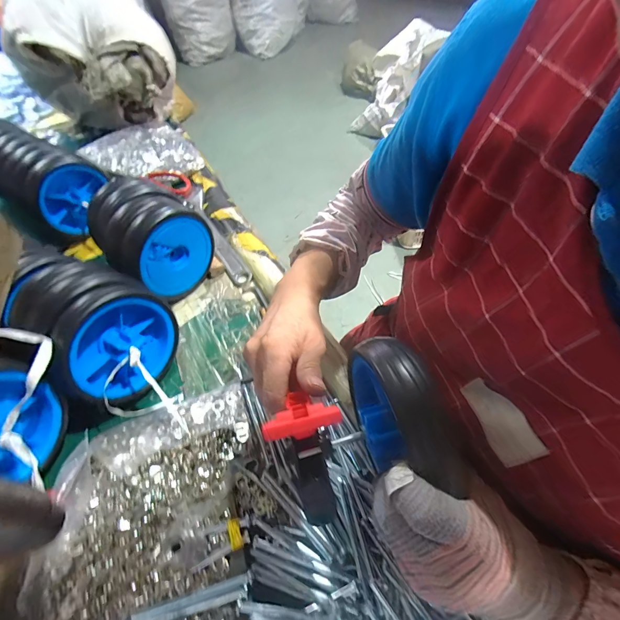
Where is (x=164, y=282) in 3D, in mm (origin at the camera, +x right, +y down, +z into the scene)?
(-203, -38, 455)

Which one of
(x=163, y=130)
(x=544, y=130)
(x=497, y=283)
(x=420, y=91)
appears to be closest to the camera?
(x=544, y=130)

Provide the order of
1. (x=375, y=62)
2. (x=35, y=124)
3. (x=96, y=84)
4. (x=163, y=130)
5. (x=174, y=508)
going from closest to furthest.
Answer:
(x=174, y=508) < (x=96, y=84) < (x=163, y=130) < (x=35, y=124) < (x=375, y=62)

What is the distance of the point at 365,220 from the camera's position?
389mm

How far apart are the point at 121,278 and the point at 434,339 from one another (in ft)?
1.131

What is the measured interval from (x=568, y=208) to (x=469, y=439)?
0.618 feet

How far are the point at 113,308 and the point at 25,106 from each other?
1.119 metres

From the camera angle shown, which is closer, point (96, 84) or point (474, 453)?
point (474, 453)

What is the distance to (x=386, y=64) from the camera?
2.312 m

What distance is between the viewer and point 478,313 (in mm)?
233

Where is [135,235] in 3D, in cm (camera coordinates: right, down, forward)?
(-22.0, -9.4, 41.2)

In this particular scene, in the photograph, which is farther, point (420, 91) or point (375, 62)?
point (375, 62)

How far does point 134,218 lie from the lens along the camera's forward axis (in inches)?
16.59

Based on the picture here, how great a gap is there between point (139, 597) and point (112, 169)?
27.77 inches

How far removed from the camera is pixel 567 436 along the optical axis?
8.30 inches

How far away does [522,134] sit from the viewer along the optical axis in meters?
0.179

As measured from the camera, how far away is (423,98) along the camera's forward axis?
243 millimetres

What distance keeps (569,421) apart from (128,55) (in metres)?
0.939

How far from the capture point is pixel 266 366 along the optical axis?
0.880 ft

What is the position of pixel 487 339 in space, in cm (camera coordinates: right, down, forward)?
(12.5, 2.0, 22.9)

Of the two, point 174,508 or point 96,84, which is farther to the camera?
point 96,84

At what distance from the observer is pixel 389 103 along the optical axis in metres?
1.861

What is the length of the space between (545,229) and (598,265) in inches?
1.31
